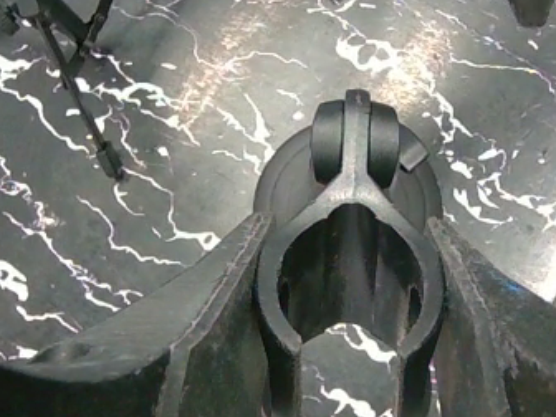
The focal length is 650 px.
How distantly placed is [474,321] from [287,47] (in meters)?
0.369

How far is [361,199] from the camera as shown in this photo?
126 mm

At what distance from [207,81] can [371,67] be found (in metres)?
0.110

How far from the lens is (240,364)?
0.330 feet

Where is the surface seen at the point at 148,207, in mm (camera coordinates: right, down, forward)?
(-81, -1, 427)

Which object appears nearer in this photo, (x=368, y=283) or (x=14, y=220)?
(x=368, y=283)

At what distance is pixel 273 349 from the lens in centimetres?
11.9

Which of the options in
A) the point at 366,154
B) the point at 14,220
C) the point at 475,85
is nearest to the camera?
the point at 366,154

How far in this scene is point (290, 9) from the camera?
43.8 centimetres

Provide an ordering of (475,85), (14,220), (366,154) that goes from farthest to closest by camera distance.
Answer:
1. (14,220)
2. (475,85)
3. (366,154)

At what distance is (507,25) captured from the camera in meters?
0.413

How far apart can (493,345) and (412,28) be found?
0.377 m

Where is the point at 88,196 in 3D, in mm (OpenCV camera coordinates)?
(-120, -9, 435)

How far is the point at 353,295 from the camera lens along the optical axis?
145mm

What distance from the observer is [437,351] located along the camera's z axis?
0.116 m

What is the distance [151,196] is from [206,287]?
13.13 inches

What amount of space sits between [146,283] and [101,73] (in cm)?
14.6

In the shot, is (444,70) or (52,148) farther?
(52,148)

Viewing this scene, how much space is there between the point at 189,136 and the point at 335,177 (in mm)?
313

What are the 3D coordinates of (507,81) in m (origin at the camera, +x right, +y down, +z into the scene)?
(0.150, -0.083, 0.407)

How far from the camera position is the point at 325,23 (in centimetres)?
43.2

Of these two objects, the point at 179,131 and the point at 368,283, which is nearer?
the point at 368,283

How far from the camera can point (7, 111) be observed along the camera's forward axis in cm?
45.4
